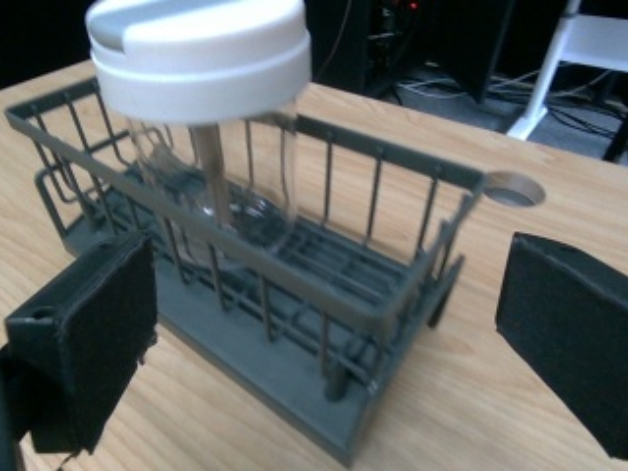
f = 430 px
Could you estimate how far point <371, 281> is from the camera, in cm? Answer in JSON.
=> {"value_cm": 22}
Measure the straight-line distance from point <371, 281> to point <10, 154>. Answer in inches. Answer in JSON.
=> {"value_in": 14}
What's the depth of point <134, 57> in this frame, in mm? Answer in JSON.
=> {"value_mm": 133}
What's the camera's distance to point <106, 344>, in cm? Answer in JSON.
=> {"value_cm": 7}
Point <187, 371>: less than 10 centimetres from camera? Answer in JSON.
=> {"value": false}
